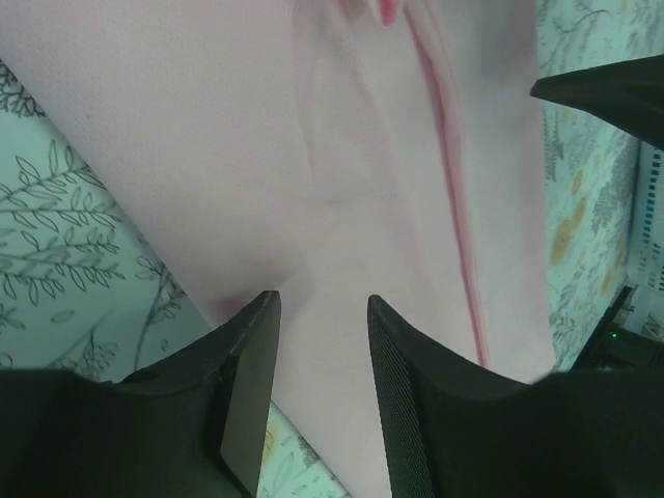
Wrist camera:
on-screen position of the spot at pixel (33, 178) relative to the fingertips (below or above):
above
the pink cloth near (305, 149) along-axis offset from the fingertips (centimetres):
4.7
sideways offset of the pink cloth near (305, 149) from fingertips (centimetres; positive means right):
-0.6
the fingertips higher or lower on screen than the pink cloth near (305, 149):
lower
